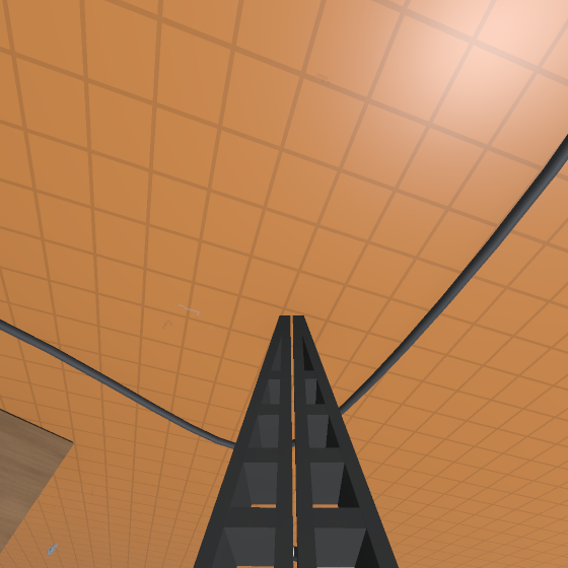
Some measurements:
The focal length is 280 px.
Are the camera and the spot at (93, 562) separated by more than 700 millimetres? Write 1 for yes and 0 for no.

0

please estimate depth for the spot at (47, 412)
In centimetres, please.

Roughly 15.4 centimetres.

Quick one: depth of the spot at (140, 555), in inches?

Roughly 10.9 inches.

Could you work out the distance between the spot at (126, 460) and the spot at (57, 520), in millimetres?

Roughly 141 millimetres.

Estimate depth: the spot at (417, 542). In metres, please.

Roughly 0.223 metres.

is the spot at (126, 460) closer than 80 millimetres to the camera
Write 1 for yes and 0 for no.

0

